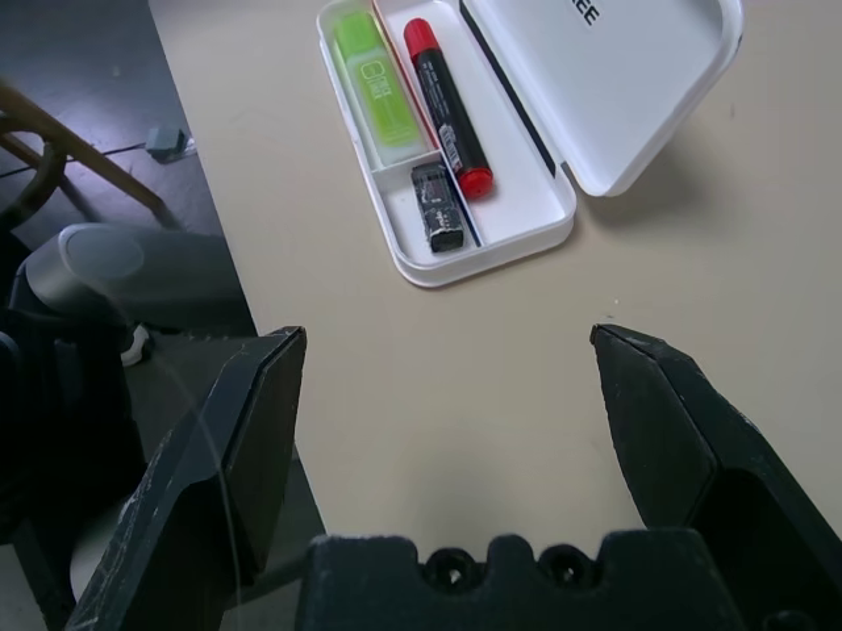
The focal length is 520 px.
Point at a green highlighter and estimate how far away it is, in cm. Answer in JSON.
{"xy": [378, 91], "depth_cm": 28.7}
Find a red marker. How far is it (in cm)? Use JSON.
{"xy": [461, 143], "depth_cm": 25.8}
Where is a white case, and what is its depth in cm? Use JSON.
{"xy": [603, 75], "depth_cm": 23.0}
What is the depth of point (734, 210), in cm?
24.0
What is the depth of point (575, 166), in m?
0.25
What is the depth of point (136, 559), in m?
0.07
